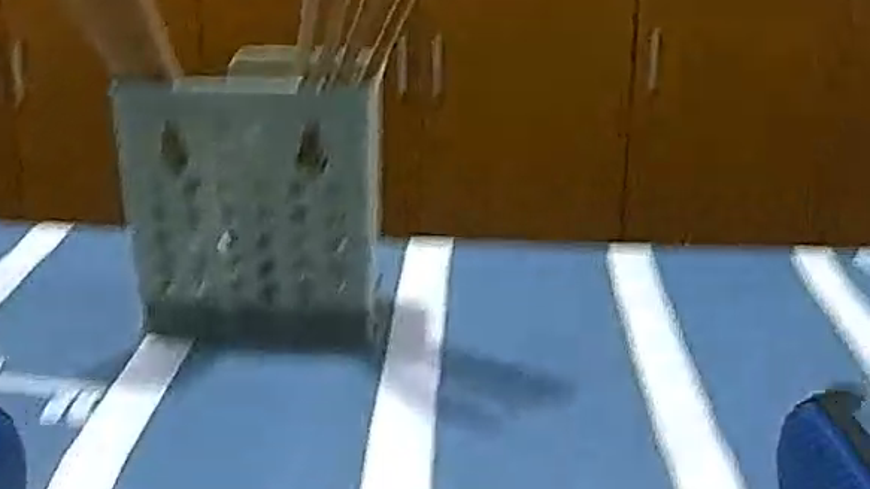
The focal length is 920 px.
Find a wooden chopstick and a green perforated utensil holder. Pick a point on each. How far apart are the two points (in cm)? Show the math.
Wooden chopstick: at (352, 69), depth ≈ 45.4 cm
Green perforated utensil holder: at (254, 176), depth ≈ 45.1 cm
Difference across the image ≈ 7.2 cm
Depth difference = 45.4 - 45.1 = 0.3 cm
Total distance = √(difference across the image² + depth difference²) = √(7.2² + 0.3²) = 7.2 cm
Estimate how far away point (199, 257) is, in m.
0.470
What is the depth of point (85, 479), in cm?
36.0
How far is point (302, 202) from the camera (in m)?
0.455
